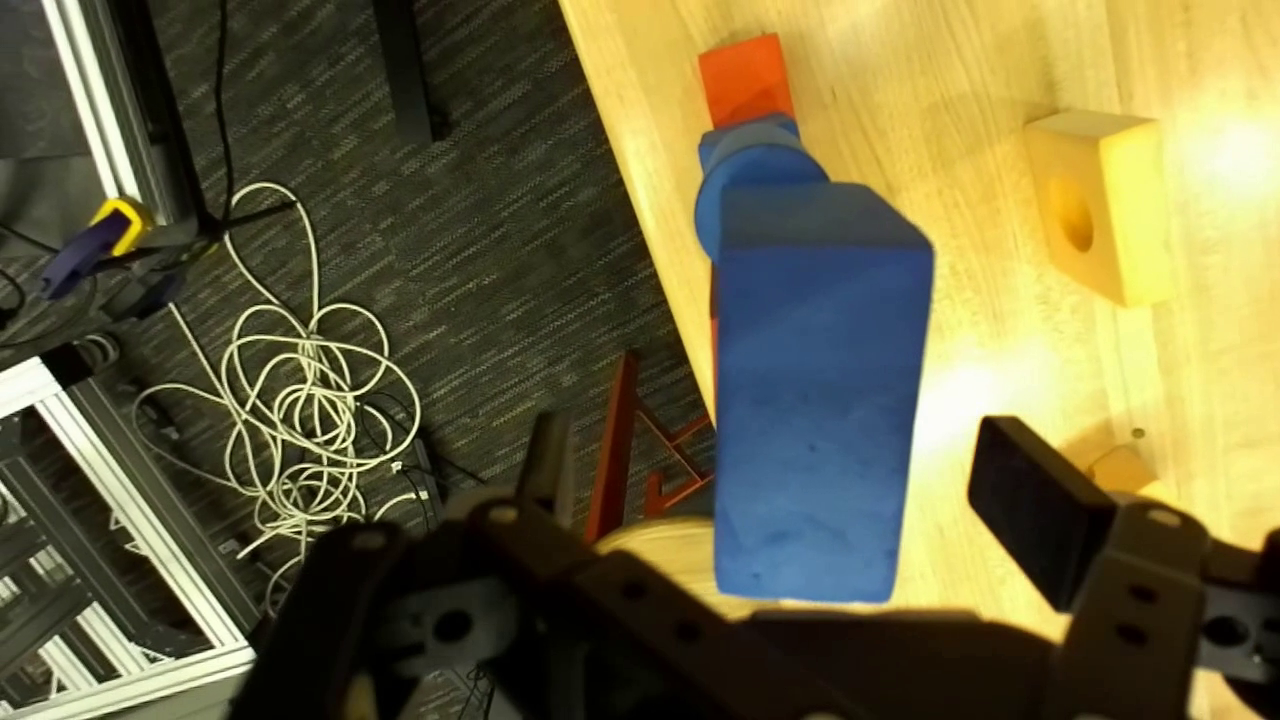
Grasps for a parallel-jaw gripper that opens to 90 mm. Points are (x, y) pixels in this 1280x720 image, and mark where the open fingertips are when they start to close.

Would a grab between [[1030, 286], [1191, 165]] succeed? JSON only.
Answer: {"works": true}

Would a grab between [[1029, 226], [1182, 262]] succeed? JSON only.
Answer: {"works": true}

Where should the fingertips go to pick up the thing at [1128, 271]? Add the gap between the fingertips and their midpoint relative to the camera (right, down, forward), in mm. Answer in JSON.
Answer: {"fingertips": [[1078, 301], [1154, 109]], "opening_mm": 87, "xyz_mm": [212, -67, 329]}

